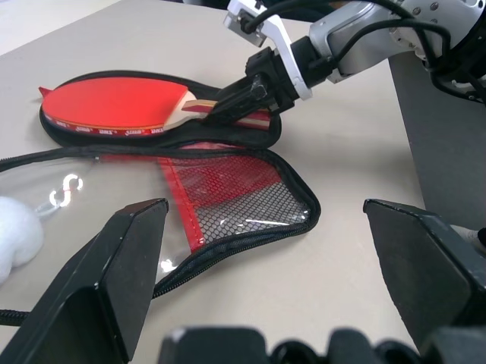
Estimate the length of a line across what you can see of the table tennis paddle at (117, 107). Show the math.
Real span ≈ 18.2 cm
Edge pixels: (43, 111), (215, 102)
Span in the image = √((215 - 43)² + (111 - 102)²) = 172 px
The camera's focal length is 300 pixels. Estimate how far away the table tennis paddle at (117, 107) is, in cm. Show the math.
Distance = focal length · real span / span in the image = 300 · 18.2 / 172 = 31.7 cm
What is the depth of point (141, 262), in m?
0.078
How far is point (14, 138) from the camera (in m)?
0.311
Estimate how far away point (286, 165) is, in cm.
29.1
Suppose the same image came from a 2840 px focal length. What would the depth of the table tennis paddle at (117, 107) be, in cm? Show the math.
Distance = focal length · real span / span in the image = 2840 · 18.2 / 172 = 300.5 cm
